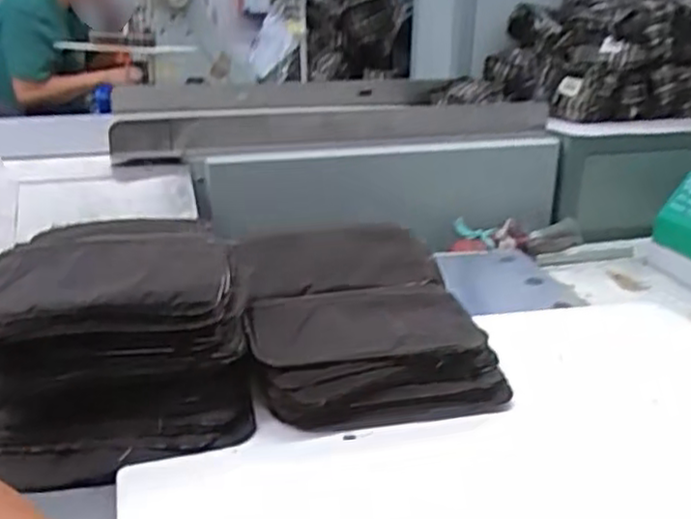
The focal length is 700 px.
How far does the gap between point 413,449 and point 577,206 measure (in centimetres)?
99.8

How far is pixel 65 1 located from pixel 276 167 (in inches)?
66.51

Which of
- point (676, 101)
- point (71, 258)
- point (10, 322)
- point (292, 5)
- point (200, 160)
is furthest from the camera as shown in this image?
point (292, 5)

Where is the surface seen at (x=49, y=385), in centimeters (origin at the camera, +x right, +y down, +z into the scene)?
(-22.1, 9.4, 51.5)

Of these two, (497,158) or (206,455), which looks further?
(497,158)

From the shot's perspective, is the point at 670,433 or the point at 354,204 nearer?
the point at 670,433

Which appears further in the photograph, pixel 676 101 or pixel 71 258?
pixel 676 101

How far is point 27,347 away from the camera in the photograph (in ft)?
1.664

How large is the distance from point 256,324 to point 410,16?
1649 mm

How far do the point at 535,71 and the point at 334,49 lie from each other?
0.621m

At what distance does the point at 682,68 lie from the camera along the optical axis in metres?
1.451

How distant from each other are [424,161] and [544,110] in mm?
304

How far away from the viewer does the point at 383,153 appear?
1200 mm

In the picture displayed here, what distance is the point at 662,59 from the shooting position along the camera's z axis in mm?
1429

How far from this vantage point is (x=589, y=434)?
1.919 ft

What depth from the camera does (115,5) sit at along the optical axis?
218.9cm

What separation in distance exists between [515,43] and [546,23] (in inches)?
3.69

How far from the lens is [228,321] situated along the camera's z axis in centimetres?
53.8

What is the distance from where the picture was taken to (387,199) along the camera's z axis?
128.0cm

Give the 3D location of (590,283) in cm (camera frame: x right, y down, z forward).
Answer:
(41.6, 4.1, 119.7)

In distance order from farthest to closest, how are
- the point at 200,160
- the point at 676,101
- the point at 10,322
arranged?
the point at 676,101, the point at 200,160, the point at 10,322

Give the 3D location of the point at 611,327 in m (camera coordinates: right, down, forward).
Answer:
(0.270, 0.069, 0.715)

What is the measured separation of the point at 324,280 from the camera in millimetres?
676
